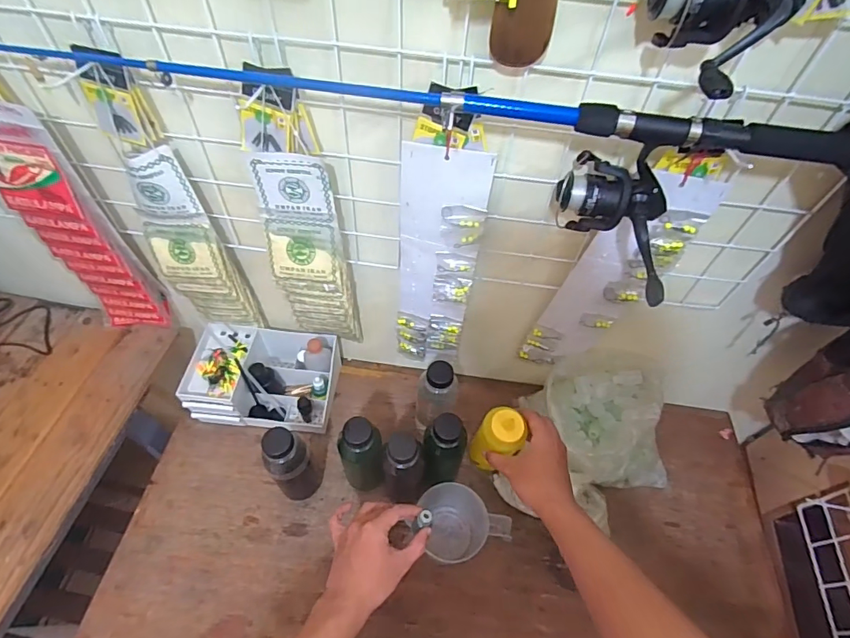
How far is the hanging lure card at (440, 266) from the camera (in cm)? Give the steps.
Edge pixels: (449, 150), (418, 360)
True size ≈ 28.9 cm
Size in the image = √((449 - 418)² + (360 - 150)²) = 212 px
Focal length ≈ 460 px
Distance from the camera = focal length · true size / size in the image = 460 · 28.9 / 212 = 62.7 cm
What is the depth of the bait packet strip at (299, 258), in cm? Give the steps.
Edge pixels: (285, 152), (325, 333)
True size ≈ 25.7 cm
Size in the image = √((325 - 285)² + (333 - 152)²) = 185 px
Distance from the camera = focal length · true size / size in the image = 460 · 25.7 / 185 = 63.9 cm
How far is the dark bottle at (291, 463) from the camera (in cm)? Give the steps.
Edge pixels: (271, 427), (307, 499)
True size ≈ 11.7 cm
Size in the image = √((307 - 271)² + (499 - 427)²) = 80 px
Distance from the camera = focal length · true size / size in the image = 460 · 11.7 / 80 = 67.3 cm
